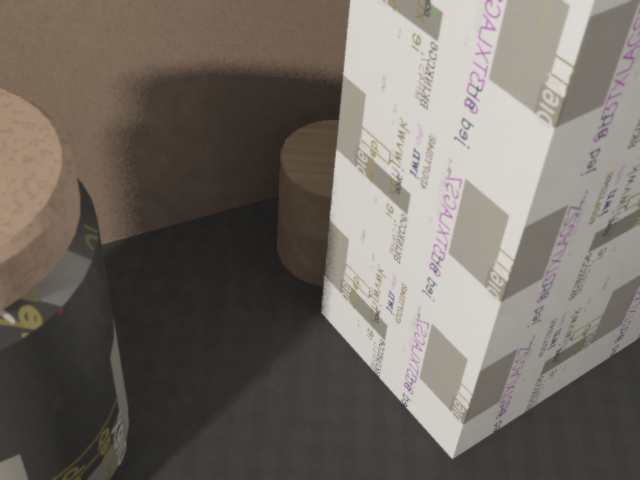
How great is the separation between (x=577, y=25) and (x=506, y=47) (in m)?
0.019

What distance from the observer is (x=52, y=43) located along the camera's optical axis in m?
0.252

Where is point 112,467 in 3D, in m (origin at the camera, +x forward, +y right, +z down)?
(0.234, -0.054, 0.059)

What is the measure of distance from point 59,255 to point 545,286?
11.5 centimetres

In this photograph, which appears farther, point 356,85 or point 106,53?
point 106,53

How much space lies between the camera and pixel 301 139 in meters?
0.292

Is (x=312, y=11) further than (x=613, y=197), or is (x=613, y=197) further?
(x=312, y=11)

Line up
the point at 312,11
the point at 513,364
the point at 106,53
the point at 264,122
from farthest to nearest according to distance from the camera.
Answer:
the point at 264,122 > the point at 312,11 > the point at 106,53 > the point at 513,364

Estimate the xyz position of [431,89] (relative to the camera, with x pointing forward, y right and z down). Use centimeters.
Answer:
(20.1, 2.5, -3.4)

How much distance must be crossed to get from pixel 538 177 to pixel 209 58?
131 millimetres

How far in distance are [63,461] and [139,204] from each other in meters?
0.117

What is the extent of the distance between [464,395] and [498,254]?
5.3 centimetres

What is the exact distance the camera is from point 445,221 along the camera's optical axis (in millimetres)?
216

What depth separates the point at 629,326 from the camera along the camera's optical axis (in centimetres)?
28.1

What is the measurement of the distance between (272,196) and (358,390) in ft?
0.296

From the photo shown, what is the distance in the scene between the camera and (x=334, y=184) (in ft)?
0.834

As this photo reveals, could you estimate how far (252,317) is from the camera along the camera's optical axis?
292 millimetres

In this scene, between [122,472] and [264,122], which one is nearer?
[122,472]

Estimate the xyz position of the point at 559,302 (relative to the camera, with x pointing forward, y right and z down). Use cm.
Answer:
(23.2, 6.2, 1.6)

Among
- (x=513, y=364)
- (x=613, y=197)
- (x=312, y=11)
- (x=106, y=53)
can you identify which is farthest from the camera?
(x=312, y=11)

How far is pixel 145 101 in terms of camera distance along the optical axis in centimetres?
27.9

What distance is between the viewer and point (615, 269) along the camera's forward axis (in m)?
0.242

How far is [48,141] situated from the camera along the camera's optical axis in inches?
7.29
